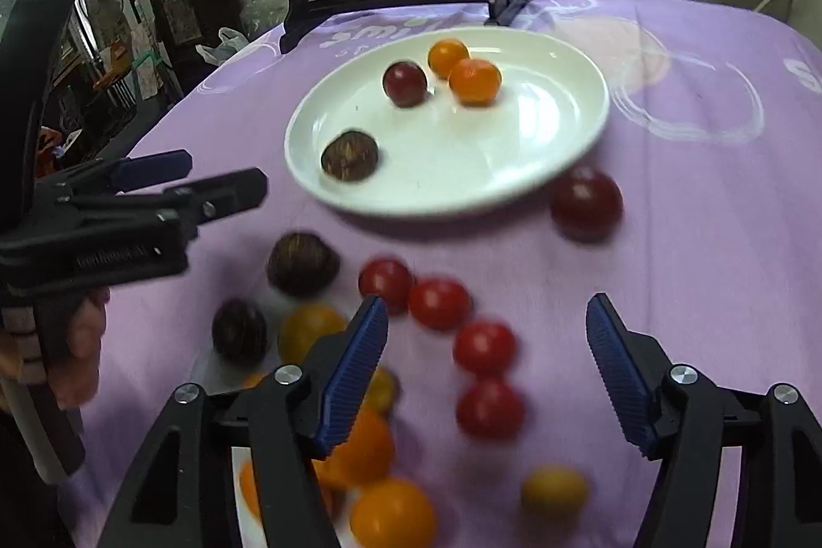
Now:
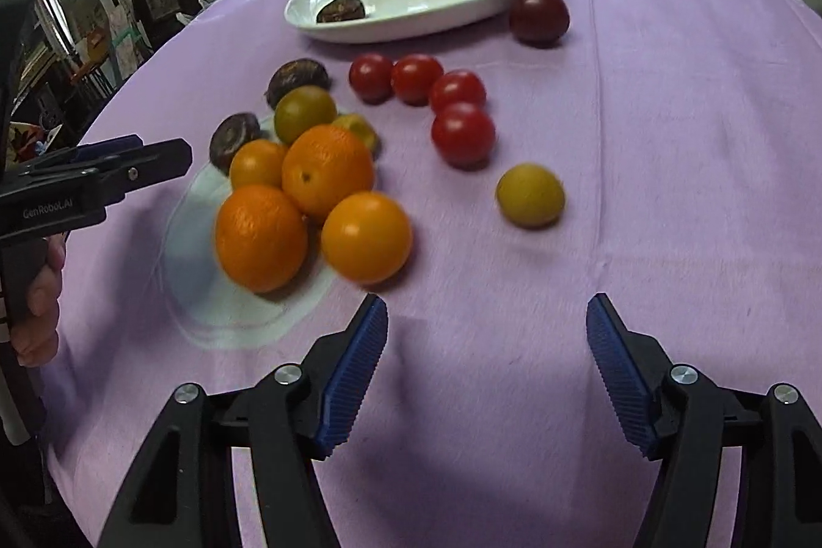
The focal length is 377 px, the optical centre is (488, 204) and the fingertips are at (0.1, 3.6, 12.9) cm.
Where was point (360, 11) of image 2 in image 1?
[372, 158]
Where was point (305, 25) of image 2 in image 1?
[305, 178]
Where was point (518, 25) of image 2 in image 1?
[562, 221]
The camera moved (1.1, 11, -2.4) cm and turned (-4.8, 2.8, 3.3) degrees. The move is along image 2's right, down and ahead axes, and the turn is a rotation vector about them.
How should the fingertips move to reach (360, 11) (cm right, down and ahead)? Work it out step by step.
Match in image 1: (372, 158)
Lens distortion: too large to triangulate
Estimated depth ≈ 26.9 cm
Right of the camera ≈ -10.6 cm
Down from the camera ≈ -15.8 cm
Offset = (right, down, depth) − fingertips = (-10.6, -15.8, 26.9) − (0.1, 3.6, 12.9) = (-10.7, -19.4, 14.0) cm
If I closed now, would that point be between the fingertips? no
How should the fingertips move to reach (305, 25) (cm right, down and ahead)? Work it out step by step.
Match in image 1: (305, 178)
Lens distortion: too large to triangulate
Estimated depth ≈ 23.7 cm
Right of the camera ≈ -13.8 cm
Down from the camera ≈ -13.4 cm
Offset = (right, down, depth) − fingertips = (-13.8, -13.4, 23.7) − (0.1, 3.6, 12.9) = (-13.9, -17.0, 10.8) cm
If I closed now, would that point be between the fingertips? no
